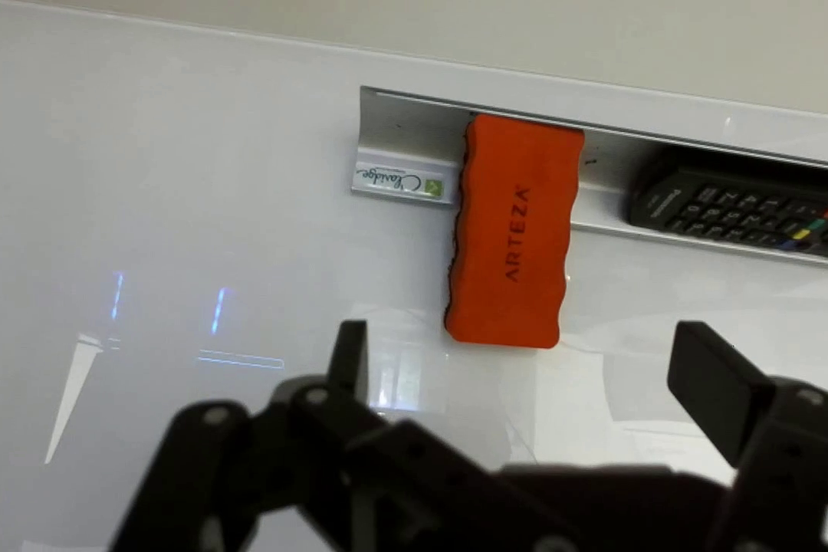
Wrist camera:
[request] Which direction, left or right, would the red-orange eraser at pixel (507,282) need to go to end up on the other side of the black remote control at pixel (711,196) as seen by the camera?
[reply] right
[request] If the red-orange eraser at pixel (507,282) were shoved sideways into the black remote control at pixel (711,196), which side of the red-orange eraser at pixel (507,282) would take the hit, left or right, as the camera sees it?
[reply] right
